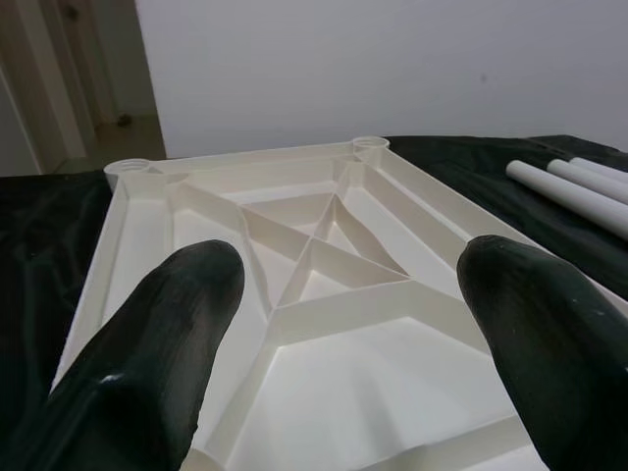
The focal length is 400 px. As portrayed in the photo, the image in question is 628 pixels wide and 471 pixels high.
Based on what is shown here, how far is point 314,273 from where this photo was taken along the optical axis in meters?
0.315

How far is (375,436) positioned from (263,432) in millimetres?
55

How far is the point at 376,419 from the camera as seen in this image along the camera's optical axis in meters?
0.203

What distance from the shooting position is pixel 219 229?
1.221 ft

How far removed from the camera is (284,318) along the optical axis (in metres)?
0.244

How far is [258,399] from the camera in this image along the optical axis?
21.0 centimetres

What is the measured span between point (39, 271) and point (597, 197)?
1.726 ft

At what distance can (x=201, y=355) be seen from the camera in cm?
7.5

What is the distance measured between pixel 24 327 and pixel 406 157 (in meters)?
0.477

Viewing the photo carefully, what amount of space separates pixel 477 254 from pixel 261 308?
0.206 meters

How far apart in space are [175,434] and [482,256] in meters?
0.071

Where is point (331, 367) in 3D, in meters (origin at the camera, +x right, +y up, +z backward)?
(0.006, -0.080, -0.233)

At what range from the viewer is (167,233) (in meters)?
0.358

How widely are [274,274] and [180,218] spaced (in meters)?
0.138

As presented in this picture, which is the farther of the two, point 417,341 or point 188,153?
point 188,153

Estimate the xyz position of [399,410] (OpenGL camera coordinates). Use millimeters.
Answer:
(42, -94, -208)

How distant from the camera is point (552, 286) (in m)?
0.068

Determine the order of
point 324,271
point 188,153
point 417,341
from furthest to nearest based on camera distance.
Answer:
point 188,153, point 324,271, point 417,341

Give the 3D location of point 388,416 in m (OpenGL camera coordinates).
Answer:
(0.035, -0.096, -0.205)

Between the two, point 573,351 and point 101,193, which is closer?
point 573,351

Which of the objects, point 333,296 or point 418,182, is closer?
point 333,296

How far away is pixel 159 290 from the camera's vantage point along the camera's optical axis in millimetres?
70

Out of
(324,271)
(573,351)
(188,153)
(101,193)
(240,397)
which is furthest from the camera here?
(188,153)
